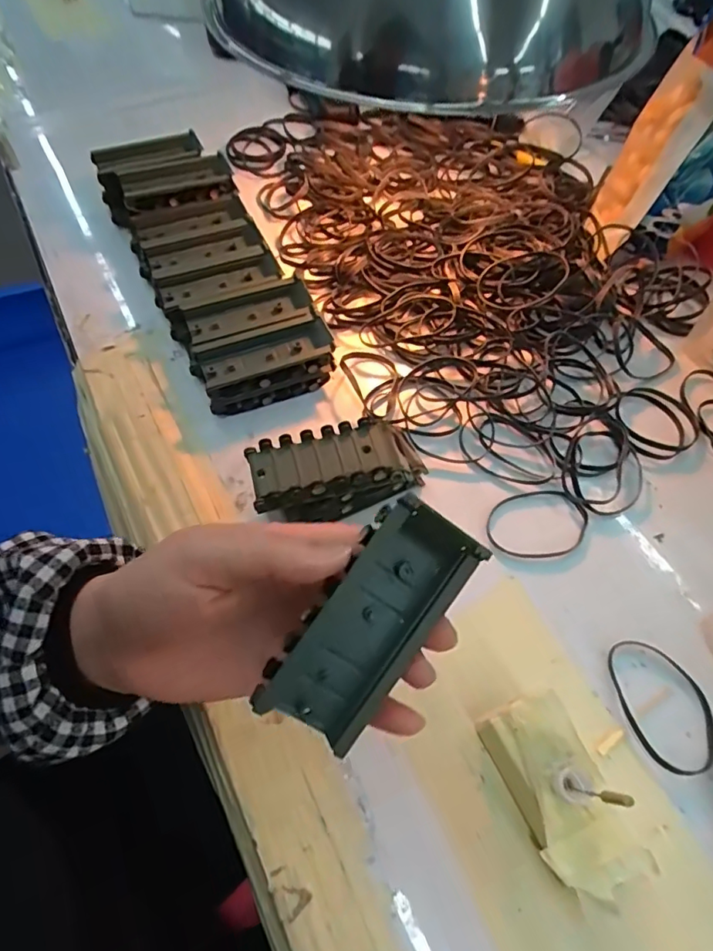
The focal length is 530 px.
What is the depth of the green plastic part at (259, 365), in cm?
39.9
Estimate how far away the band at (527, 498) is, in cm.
35.0
